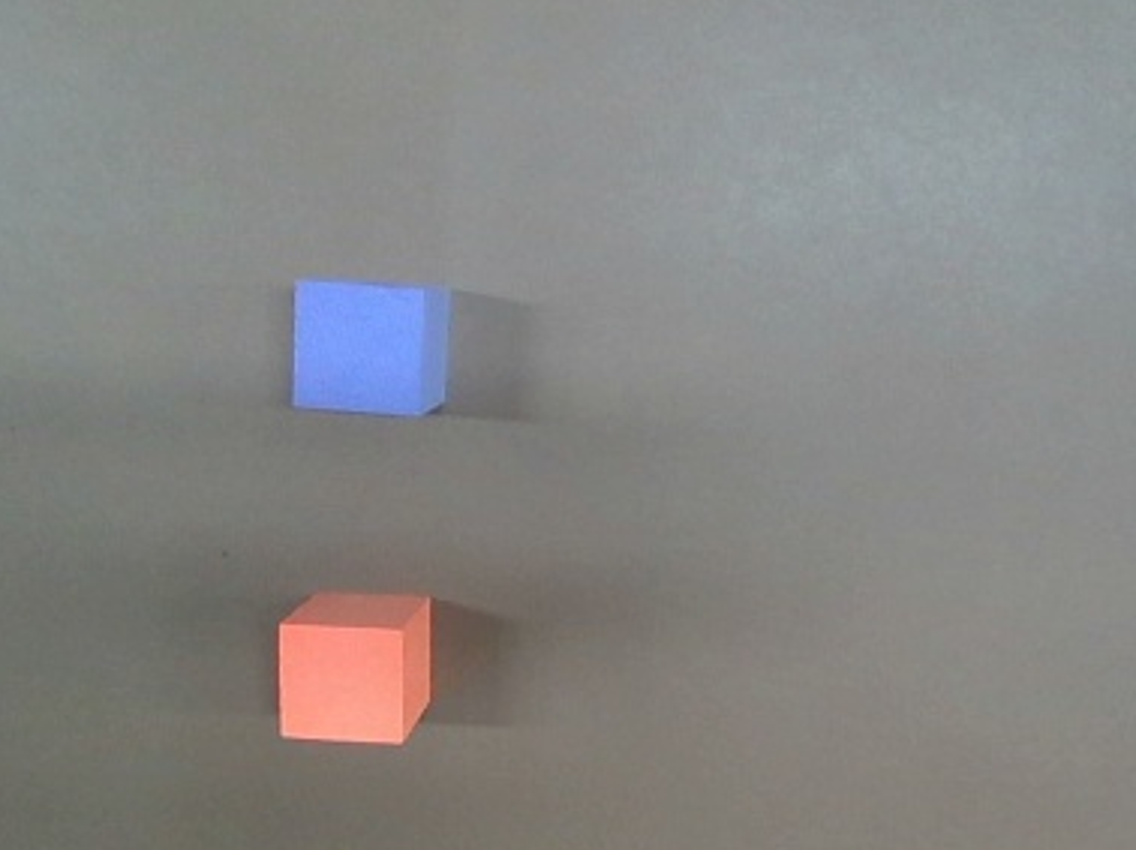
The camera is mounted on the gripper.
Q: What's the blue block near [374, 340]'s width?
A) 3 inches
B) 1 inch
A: A
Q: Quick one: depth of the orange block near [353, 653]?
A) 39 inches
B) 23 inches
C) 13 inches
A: B
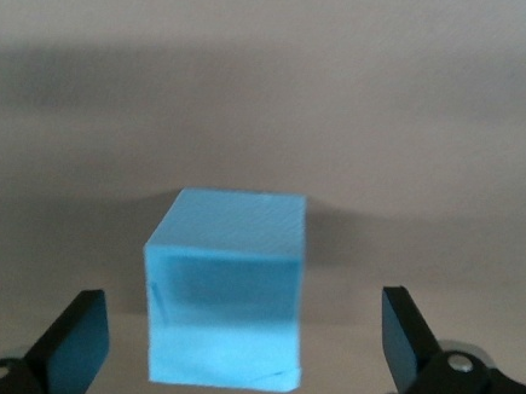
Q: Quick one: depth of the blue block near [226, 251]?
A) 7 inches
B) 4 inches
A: A
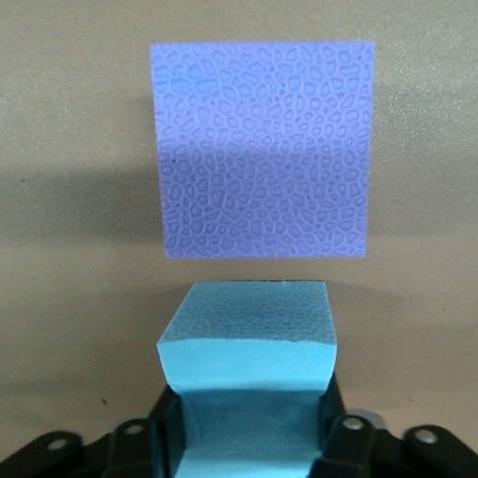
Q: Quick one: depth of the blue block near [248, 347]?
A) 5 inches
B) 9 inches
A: A
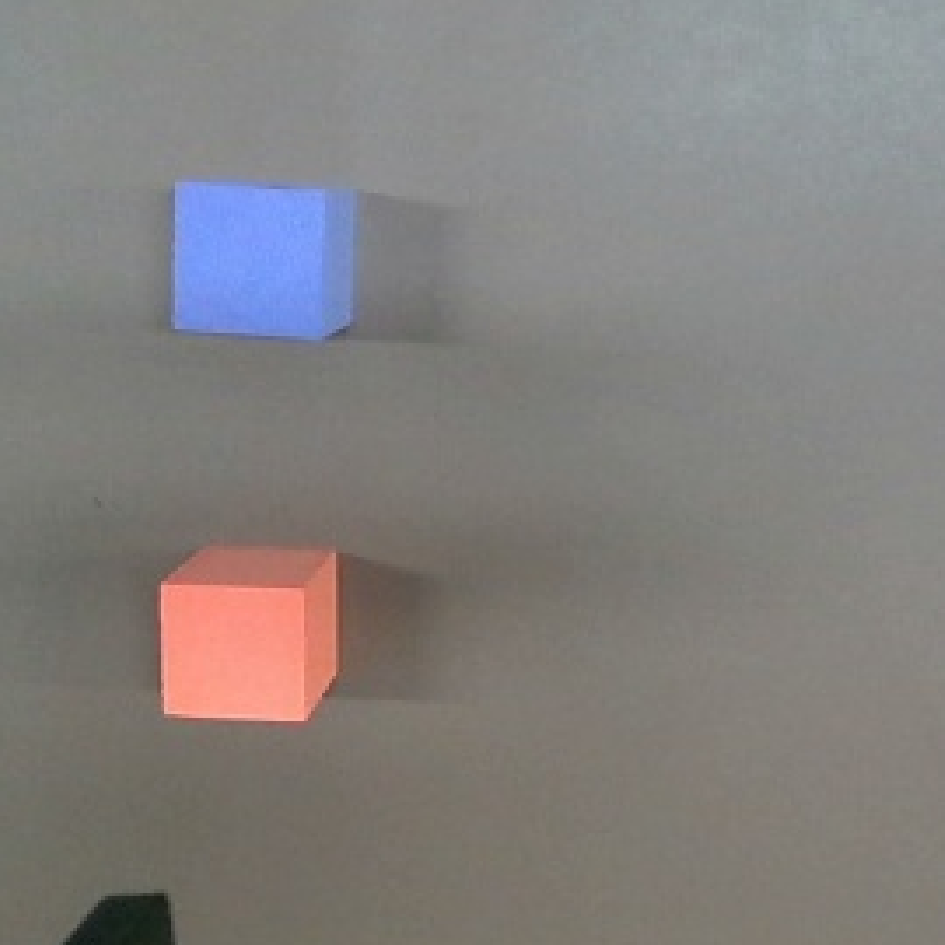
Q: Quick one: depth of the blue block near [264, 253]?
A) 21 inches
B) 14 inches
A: A
